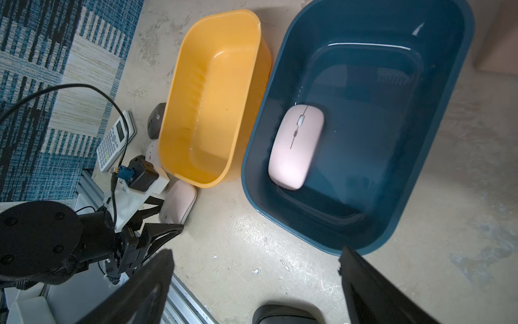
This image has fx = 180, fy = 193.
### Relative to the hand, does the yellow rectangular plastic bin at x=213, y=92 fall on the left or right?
left

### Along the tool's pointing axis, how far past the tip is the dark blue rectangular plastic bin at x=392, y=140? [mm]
139

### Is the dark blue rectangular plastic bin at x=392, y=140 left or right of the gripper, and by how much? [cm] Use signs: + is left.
-15.8

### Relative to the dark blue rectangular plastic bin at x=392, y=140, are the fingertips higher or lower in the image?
lower

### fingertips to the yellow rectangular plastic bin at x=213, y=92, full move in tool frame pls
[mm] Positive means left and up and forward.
85, 40, 309

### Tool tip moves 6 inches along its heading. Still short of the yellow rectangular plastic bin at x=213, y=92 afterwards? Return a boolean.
true

